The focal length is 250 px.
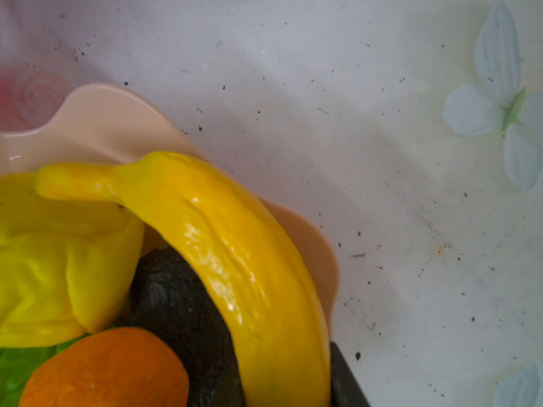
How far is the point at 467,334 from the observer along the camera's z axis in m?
0.168

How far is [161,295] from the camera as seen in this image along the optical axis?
11.3 centimetres

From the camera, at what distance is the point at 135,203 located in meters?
0.084

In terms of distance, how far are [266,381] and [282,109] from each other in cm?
14.4

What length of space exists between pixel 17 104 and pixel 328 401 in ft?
0.740

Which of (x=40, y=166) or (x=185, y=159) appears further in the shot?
(x=40, y=166)

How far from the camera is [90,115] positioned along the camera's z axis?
103mm

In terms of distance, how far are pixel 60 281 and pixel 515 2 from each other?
0.971 feet

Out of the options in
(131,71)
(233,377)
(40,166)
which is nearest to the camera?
(233,377)

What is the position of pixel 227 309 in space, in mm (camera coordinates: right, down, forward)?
(-12, 28, 68)

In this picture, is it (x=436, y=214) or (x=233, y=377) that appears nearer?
(x=233, y=377)

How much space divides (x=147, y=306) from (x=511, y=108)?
10.04 inches

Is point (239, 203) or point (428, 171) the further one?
point (428, 171)

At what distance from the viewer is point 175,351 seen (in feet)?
0.357

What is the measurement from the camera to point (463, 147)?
16.6 centimetres

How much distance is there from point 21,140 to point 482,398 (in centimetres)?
31.9

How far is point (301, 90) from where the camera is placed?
16.5 centimetres

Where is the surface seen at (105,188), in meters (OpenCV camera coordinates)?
(-0.061, -0.005, 0.095)

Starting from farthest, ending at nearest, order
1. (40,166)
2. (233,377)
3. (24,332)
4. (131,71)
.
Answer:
(131,71), (40,166), (24,332), (233,377)

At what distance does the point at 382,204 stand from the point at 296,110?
0.084 meters

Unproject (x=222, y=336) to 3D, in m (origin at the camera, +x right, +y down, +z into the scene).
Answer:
(-0.023, 0.060, 0.117)

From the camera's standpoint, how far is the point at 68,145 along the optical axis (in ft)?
0.372

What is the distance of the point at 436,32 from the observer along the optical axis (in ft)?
0.540
